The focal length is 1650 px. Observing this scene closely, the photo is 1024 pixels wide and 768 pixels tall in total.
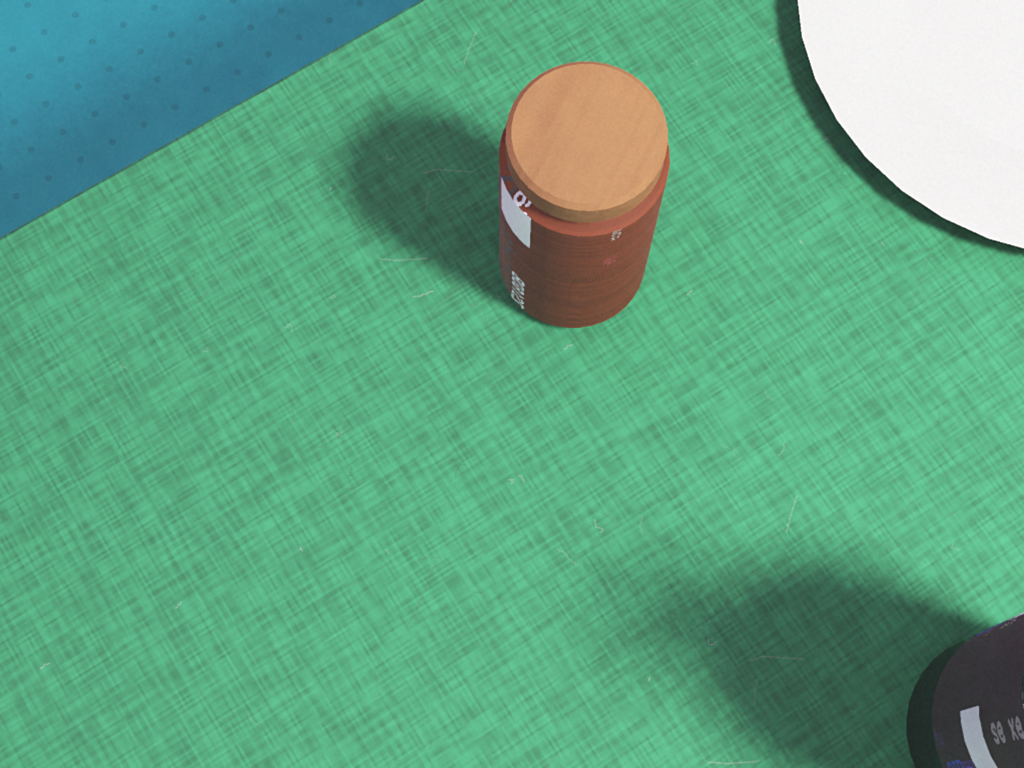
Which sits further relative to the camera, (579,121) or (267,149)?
(267,149)

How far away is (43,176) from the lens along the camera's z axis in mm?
1648

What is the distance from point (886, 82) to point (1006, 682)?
0.293 meters

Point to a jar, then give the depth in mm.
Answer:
[580,192], 562 mm

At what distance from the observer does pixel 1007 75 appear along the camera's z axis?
71.5 cm

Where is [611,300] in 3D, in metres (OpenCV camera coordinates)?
(0.040, -0.033, 0.658)

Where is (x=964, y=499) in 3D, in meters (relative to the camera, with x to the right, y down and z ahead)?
(0.183, 0.047, 0.668)

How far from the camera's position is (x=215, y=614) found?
0.654 meters

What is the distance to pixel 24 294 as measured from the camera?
690 millimetres

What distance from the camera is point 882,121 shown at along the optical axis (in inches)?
27.46

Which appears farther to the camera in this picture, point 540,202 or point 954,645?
point 954,645

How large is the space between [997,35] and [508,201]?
26.4 centimetres

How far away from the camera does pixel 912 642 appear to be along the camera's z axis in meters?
0.652

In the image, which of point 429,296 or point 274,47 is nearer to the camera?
point 429,296

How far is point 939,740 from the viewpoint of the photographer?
1.954 feet

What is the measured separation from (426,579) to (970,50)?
32.9 centimetres

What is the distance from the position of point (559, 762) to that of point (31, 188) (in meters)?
1.173

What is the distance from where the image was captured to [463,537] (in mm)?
663
